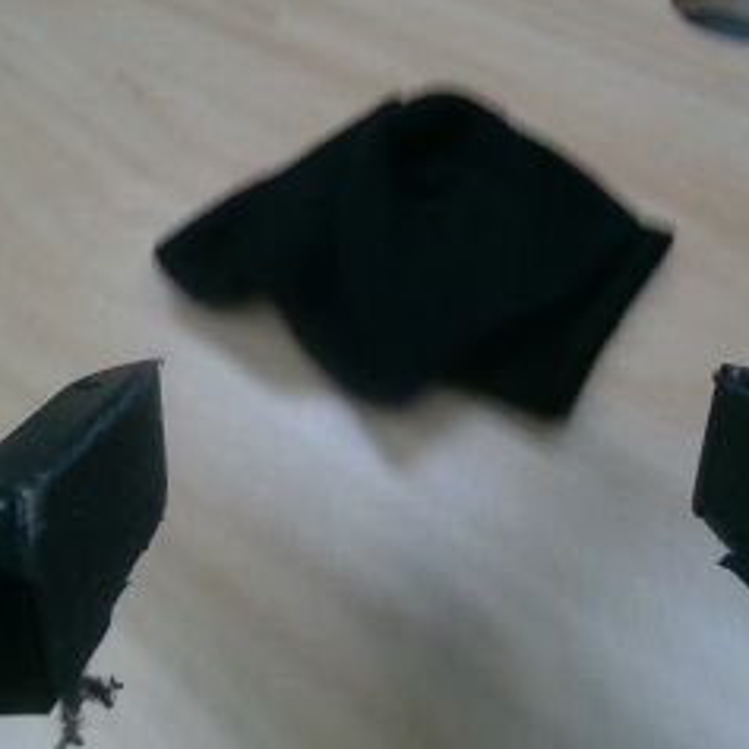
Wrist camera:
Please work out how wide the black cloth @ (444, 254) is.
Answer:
Side to side, the width of the black cloth @ (444, 254) is about 9.6 cm.
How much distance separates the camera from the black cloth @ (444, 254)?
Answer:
The estimated depth of the black cloth @ (444, 254) from the camera is 17.1 cm.
